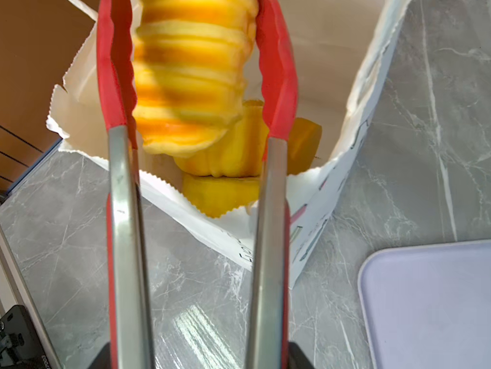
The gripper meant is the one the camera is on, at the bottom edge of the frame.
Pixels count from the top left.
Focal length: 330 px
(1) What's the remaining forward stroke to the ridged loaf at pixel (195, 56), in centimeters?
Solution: 6.6
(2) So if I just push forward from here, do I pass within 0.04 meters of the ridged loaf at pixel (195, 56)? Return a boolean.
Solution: False
